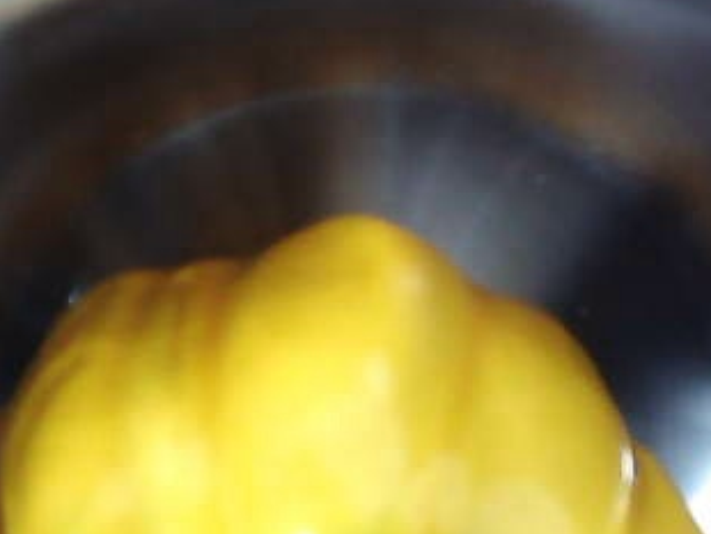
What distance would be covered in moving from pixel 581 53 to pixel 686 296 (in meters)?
0.034

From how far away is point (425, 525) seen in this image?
0.247 feet

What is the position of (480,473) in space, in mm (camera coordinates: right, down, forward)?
(10, 16, 78)

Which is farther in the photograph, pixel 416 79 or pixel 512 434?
pixel 416 79

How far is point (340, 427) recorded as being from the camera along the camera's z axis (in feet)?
0.252

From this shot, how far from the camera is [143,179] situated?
125 millimetres

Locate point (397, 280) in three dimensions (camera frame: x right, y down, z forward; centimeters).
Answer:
(0.4, 0.1, 8.8)

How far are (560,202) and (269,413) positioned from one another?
60 millimetres

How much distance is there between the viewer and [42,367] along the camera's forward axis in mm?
89

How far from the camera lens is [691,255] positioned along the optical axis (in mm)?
127

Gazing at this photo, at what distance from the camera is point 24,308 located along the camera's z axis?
5.09 inches

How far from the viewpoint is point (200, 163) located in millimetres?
125

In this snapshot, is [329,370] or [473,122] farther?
[473,122]

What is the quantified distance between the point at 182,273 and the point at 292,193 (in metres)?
0.033

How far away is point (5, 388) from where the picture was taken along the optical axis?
0.131 m
